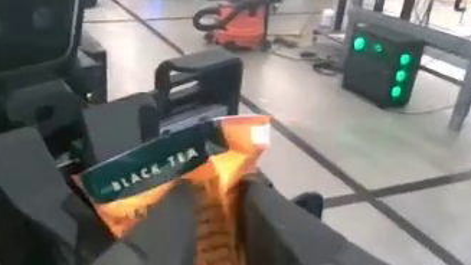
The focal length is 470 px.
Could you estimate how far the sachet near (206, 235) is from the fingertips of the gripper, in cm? 0.7 cm
